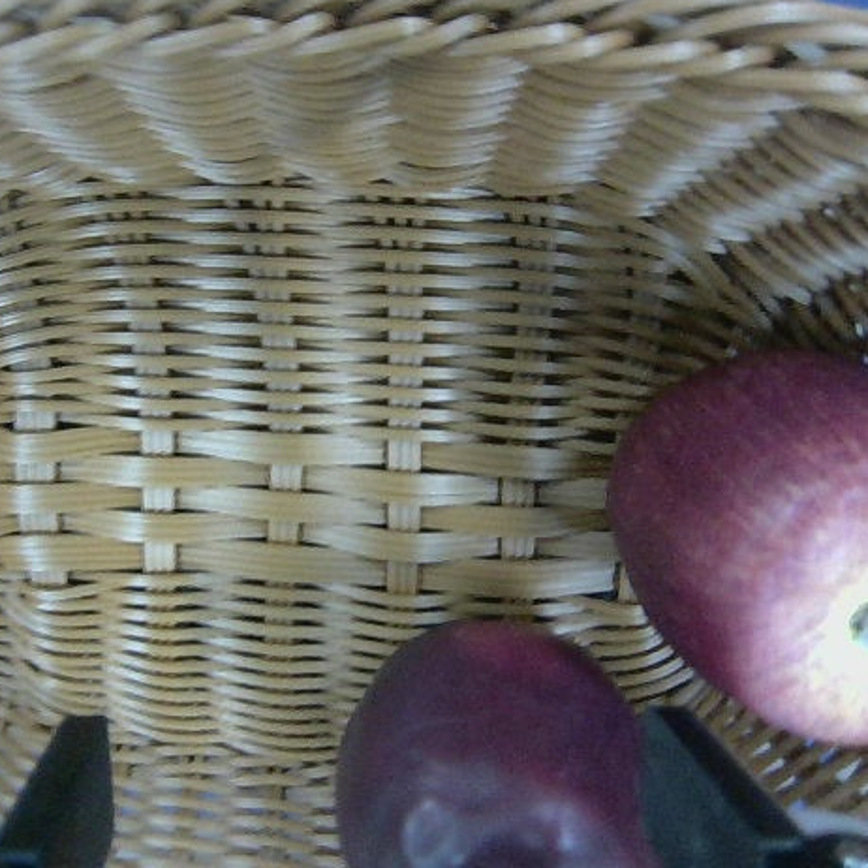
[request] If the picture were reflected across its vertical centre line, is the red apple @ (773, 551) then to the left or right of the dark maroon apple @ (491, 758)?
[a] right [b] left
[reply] [b] left
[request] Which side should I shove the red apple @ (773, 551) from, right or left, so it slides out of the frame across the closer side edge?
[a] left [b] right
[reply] [a] left
